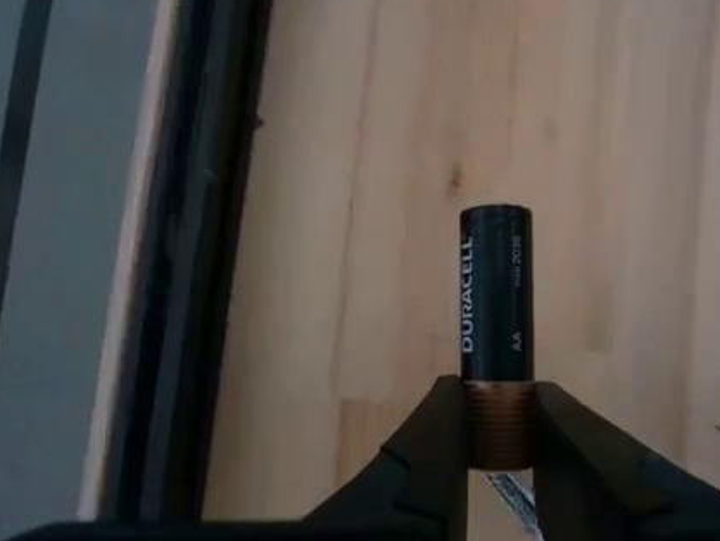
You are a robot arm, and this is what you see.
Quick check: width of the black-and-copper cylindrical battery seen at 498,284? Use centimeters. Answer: 1.3
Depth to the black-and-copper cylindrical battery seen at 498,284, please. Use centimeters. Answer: 9.9
